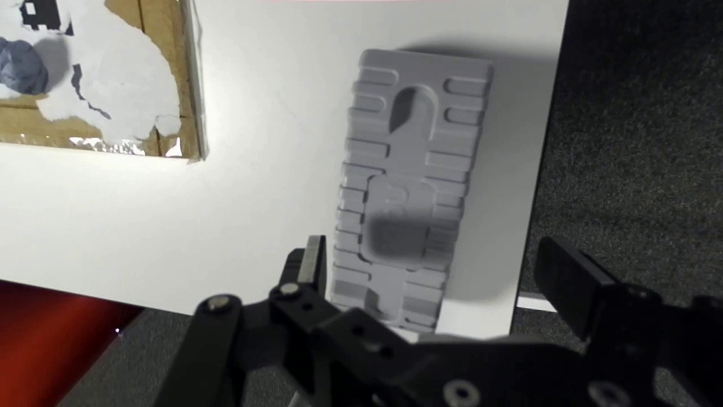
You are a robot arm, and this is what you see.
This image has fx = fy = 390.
How far away does the white table at (271, 186) sit from the point where this was shot (inches)?
Answer: 9.4 inches.
nearer the camera? pixel (164, 193) or the ridged grey block at (406, 152)
Answer: The ridged grey block at (406, 152).
Is pixel (197, 221) less than 5.2 inches away from where the picture was taken?
Answer: No.
Can you tell how far pixel (479, 159) is from the camera (inches)?
Answer: 7.9 inches.
How far from the camera would you say pixel (403, 46) is (inches)?
Answer: 7.6 inches.
From the camera's point of view, is pixel (430, 159) or pixel (182, 265) farther away?
Answer: Pixel (182, 265).
Looking at this photo, what's the depth of pixel (466, 137) (inches)?
Answer: 5.9 inches.
